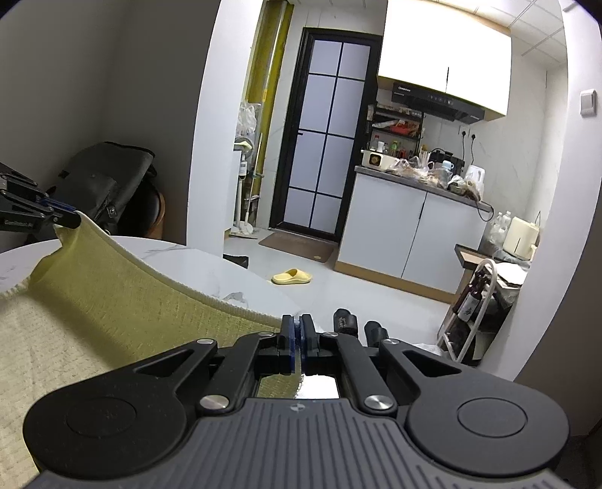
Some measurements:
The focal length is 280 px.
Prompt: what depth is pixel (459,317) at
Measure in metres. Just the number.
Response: 0.976

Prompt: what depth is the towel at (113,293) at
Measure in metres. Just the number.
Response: 0.188

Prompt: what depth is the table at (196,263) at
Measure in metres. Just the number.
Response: 0.378

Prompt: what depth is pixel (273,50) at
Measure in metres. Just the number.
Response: 1.952

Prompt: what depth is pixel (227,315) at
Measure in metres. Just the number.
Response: 0.166

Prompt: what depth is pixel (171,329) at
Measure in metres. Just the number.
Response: 0.169

